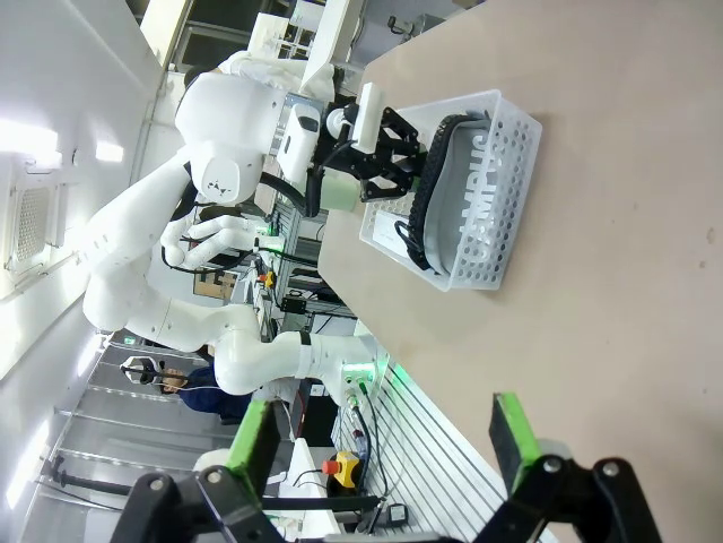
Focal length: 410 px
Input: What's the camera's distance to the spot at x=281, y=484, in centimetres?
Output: The spot at x=281, y=484 sits about 114.9 centimetres away.
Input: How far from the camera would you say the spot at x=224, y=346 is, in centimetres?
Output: Depth: 87.6 centimetres.
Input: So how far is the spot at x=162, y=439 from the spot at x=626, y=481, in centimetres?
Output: Around 401.9 centimetres, point to point.
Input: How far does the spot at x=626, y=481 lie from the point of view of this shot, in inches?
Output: That's 3.6 inches.
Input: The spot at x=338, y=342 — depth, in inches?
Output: 39.4 inches, roughly.
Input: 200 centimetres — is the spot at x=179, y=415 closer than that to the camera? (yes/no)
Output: No
